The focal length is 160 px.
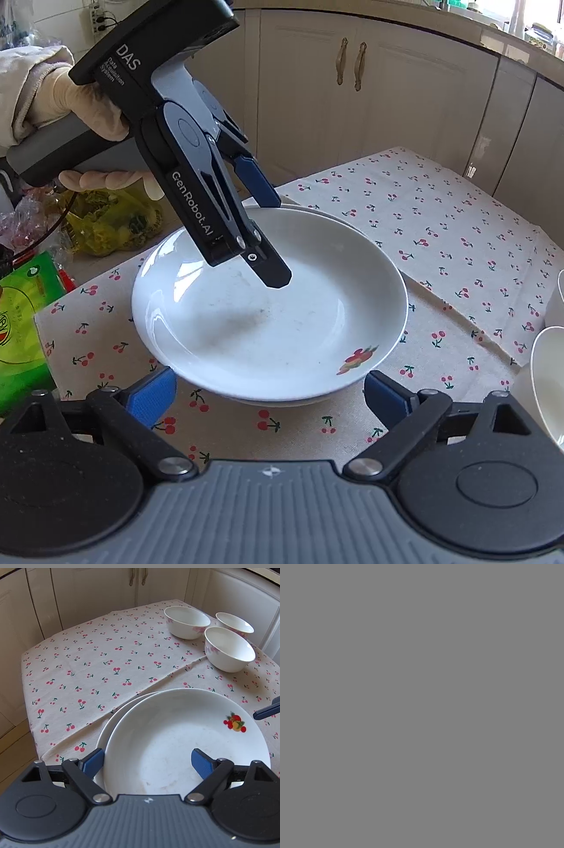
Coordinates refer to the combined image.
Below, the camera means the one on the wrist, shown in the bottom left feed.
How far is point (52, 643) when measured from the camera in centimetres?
32.9

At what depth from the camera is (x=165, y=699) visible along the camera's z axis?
0.175 m

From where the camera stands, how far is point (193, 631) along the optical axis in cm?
29.9

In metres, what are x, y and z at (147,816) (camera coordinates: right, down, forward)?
(0.002, 0.037, 0.046)

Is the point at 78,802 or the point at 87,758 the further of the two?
the point at 87,758

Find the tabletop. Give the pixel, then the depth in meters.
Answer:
(99, 658), 0.295 meters

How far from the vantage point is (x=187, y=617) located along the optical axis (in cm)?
34.9

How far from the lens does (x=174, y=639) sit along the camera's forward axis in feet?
1.108

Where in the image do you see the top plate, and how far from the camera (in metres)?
(184, 740), 0.174 metres

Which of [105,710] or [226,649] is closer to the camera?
[105,710]

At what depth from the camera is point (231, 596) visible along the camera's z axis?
583 mm

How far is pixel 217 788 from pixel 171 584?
3.175ft

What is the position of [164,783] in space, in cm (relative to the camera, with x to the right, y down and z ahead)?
(2.4, 7.5, 14.7)

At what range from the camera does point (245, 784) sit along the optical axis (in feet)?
0.187

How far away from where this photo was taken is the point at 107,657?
11.68 inches

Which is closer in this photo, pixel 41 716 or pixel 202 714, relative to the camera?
pixel 202 714

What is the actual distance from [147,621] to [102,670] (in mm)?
211

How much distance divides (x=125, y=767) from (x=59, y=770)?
7.0 centimetres

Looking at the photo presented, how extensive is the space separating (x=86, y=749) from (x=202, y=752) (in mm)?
144
